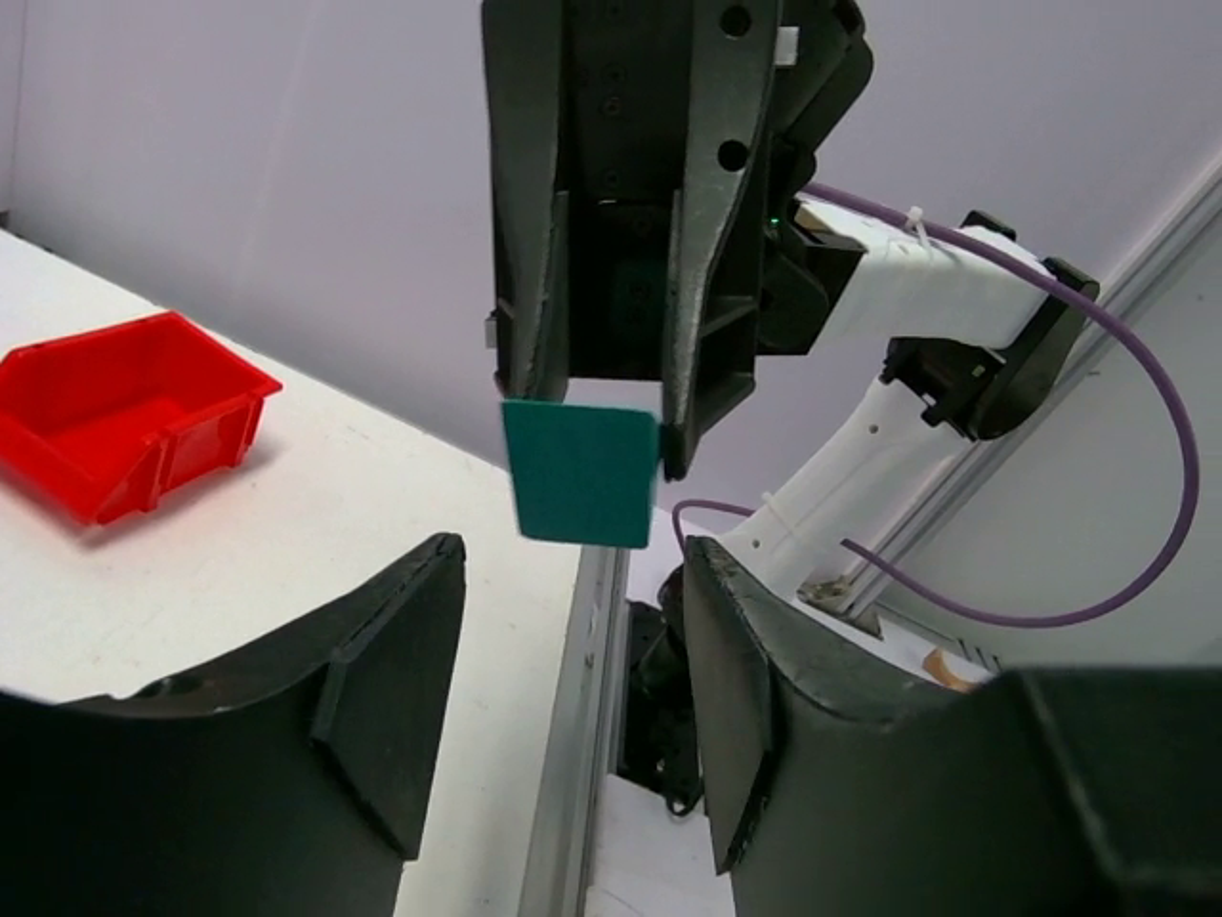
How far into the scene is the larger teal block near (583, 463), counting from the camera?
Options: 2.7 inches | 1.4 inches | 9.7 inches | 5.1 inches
5.1 inches
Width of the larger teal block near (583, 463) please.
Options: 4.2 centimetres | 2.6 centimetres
2.6 centimetres
